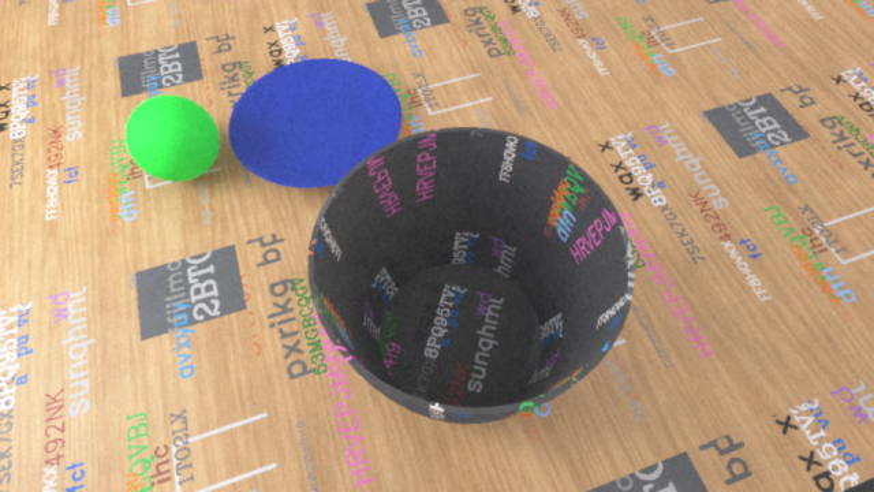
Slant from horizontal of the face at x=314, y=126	0°
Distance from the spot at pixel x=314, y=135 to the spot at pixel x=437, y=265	16.5cm
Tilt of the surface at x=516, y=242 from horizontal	77°
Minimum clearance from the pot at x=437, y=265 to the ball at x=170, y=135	16.5cm
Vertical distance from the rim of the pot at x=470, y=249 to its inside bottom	12.0cm
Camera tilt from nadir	30°
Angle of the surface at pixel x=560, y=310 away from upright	13°
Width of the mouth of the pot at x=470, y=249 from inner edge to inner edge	15.7cm
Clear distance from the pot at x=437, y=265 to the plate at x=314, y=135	8.7cm
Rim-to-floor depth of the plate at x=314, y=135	1.1cm
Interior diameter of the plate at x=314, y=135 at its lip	14.0cm
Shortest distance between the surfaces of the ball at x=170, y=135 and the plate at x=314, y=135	0.9cm
